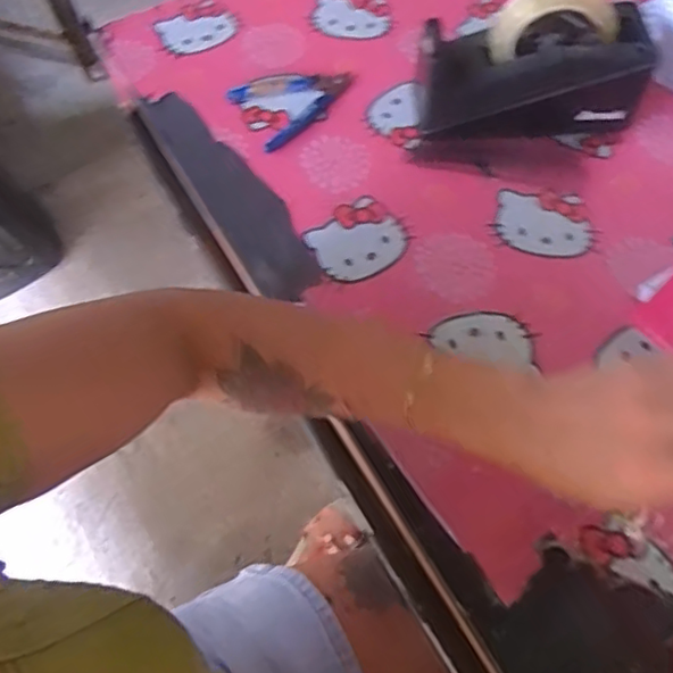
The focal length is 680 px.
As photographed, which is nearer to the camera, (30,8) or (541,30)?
(541,30)

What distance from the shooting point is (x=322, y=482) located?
138.0 cm

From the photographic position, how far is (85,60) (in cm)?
192.8

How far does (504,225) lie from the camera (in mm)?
569

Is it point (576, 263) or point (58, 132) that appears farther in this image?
point (58, 132)

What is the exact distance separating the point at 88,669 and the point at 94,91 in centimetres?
191.5

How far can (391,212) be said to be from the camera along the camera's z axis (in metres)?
0.582

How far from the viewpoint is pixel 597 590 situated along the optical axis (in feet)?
1.472

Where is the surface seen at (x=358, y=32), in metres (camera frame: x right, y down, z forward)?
(0.024, -0.325, 0.693)

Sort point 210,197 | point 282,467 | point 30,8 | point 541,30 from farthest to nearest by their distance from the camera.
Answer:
point 30,8 > point 282,467 > point 210,197 > point 541,30

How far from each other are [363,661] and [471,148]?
0.460m

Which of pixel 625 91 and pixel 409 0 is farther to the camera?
pixel 409 0

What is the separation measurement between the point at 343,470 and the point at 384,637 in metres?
0.186

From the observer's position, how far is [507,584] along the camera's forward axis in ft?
1.494

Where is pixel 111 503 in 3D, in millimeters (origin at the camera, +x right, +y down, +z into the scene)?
(-438, 322, 1423)

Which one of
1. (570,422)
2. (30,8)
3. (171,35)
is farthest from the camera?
(30,8)

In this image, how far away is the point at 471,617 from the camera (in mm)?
449

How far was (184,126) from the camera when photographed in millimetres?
638

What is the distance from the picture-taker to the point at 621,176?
588 millimetres

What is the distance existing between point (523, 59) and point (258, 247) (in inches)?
10.94

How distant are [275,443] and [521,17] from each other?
1066mm

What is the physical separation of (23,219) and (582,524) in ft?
4.399

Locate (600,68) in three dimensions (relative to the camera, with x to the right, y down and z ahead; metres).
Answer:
(0.226, -0.229, 0.542)
